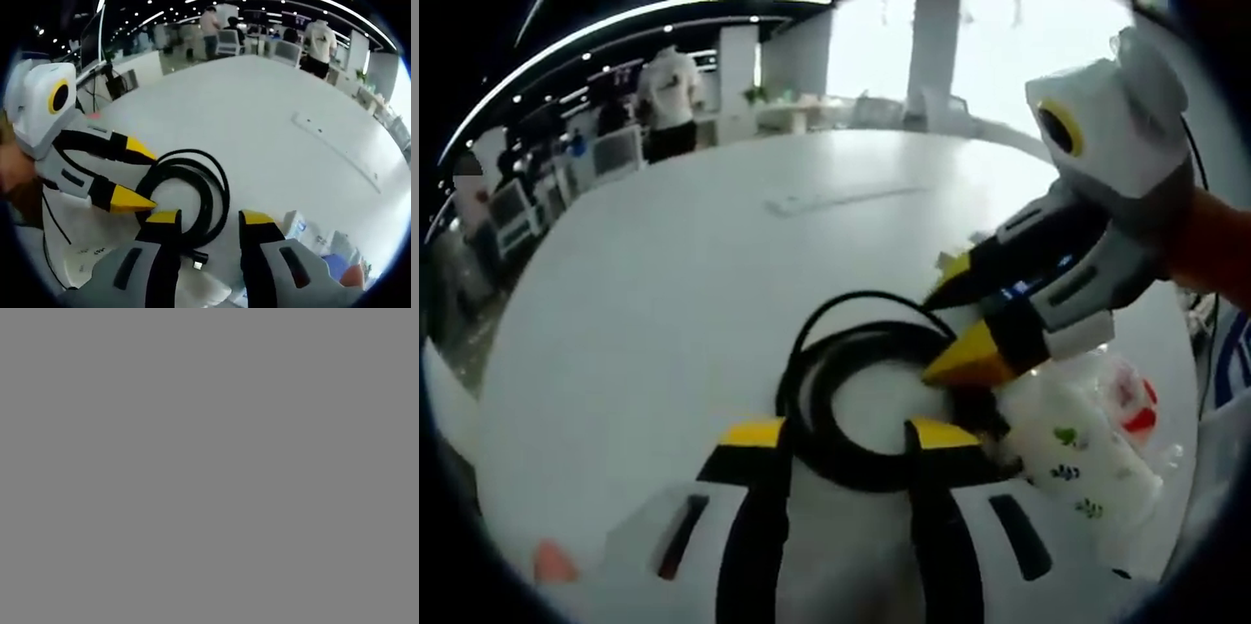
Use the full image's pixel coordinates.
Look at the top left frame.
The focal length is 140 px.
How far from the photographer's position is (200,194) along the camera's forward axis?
0.139 meters

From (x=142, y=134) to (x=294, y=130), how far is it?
0.271 metres

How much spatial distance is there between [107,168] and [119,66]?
165.0 centimetres

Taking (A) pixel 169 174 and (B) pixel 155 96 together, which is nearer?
(A) pixel 169 174

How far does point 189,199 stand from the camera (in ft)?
0.467

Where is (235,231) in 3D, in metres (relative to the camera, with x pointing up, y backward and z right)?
(-0.080, -0.117, 0.027)

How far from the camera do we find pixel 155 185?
15.1 centimetres

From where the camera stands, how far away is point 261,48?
2402mm

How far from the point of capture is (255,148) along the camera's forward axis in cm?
18.5

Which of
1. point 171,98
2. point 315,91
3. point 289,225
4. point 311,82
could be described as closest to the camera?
point 289,225

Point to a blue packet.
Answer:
(337, 263)

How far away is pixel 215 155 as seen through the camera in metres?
0.182

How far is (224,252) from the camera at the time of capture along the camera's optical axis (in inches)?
4.09

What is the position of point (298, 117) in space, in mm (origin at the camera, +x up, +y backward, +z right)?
(69, -231, 186)

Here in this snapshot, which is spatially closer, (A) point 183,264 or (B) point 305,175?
(A) point 183,264

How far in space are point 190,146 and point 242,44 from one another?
109.49 inches

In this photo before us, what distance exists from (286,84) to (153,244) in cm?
48.8

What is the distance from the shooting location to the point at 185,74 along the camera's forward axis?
423 millimetres
